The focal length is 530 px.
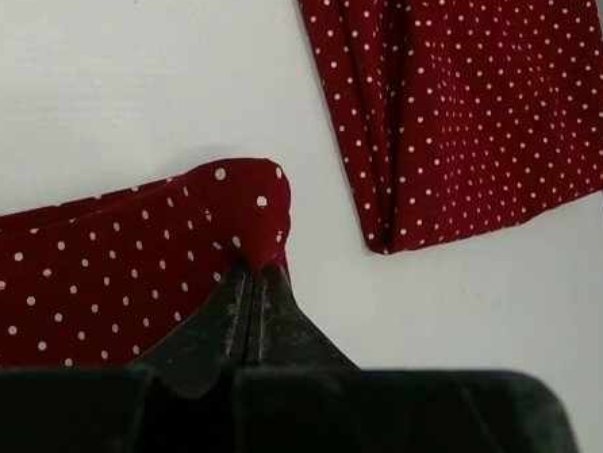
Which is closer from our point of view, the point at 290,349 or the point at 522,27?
the point at 290,349

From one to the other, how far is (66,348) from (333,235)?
15.0 cm

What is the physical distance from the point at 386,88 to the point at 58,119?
182mm

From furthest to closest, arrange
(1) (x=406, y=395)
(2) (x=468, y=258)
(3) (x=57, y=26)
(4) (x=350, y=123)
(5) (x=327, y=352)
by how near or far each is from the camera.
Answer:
1. (2) (x=468, y=258)
2. (4) (x=350, y=123)
3. (3) (x=57, y=26)
4. (5) (x=327, y=352)
5. (1) (x=406, y=395)

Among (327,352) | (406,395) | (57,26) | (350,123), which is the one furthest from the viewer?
(350,123)

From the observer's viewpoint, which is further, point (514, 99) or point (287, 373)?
point (514, 99)

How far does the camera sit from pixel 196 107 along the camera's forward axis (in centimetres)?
25.6

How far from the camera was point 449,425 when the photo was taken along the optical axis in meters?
0.033

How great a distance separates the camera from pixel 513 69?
36.7cm

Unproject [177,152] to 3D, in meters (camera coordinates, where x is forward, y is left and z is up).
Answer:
(0.248, 0.059, 0.035)

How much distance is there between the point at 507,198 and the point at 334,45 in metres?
0.163

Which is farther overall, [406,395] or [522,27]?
[522,27]

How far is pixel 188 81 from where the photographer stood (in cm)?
25.4

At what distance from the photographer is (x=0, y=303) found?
7.60 inches

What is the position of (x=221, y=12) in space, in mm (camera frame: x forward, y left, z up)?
(270, 42, 111)

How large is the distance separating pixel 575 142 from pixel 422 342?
7.52 inches

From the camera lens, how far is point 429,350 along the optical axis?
332 millimetres

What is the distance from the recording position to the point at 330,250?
0.969 ft

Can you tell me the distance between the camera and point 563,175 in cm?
38.1

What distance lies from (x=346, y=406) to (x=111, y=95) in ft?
0.747

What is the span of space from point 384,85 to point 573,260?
24.5 cm

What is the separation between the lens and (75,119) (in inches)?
8.70

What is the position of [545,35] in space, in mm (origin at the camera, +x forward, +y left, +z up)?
(385, -176, 138)
